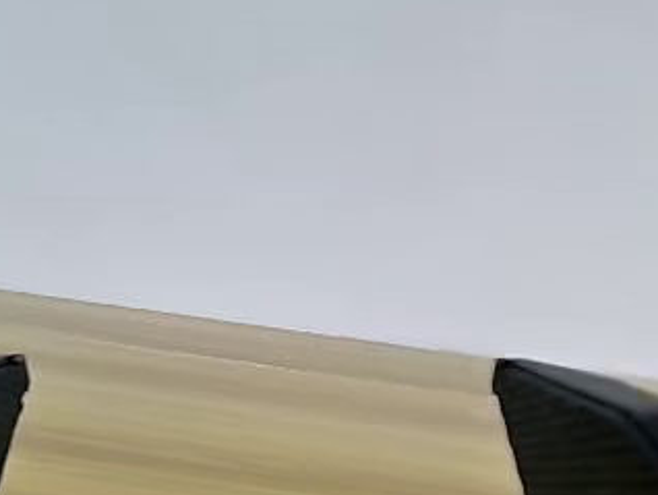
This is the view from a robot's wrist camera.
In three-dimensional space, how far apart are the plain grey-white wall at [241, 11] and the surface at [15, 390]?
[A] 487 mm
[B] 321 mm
A
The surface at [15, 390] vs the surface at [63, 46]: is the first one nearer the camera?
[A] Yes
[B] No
A
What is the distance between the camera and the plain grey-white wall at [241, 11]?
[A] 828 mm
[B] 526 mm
B
